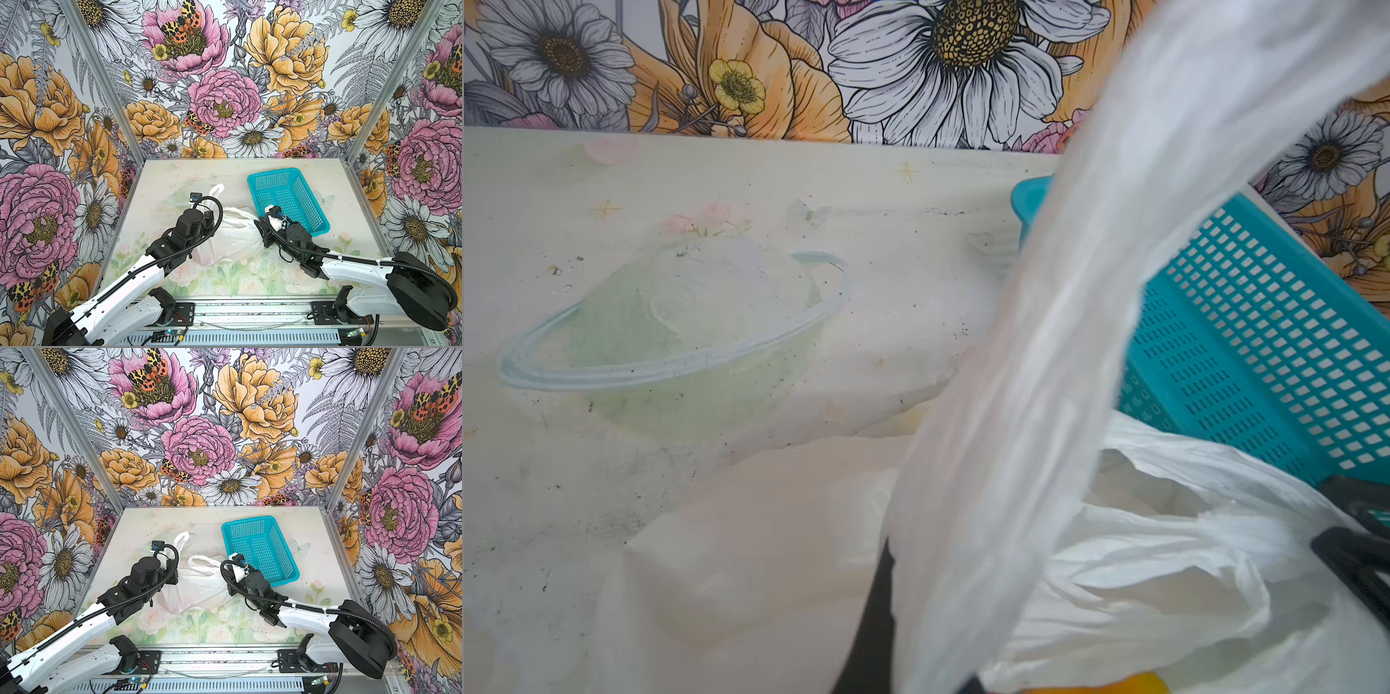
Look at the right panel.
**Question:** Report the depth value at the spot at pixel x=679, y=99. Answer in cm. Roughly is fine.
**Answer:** 44 cm

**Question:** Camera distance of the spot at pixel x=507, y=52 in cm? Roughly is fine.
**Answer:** 37 cm

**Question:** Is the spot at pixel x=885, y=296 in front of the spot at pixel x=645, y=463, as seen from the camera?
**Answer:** no

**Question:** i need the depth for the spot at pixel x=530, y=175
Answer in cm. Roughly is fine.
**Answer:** 37 cm

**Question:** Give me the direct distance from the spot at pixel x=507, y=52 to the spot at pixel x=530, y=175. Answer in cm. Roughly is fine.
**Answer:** 13 cm

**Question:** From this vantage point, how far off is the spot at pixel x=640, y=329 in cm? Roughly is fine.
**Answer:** 31 cm

